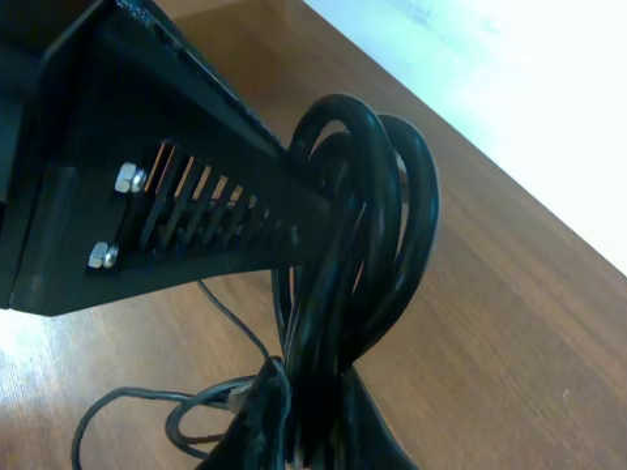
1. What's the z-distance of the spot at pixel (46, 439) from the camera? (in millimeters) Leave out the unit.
420
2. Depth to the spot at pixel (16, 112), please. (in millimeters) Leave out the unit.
56
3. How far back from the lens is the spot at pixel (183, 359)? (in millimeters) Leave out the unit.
469
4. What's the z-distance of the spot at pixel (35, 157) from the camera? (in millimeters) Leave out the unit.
71
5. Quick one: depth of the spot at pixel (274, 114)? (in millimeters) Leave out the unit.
705
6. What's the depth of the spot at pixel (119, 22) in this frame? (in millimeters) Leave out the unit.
69
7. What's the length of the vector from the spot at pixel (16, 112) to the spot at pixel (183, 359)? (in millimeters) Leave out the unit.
453
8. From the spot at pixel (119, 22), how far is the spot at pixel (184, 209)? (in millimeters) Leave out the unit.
41
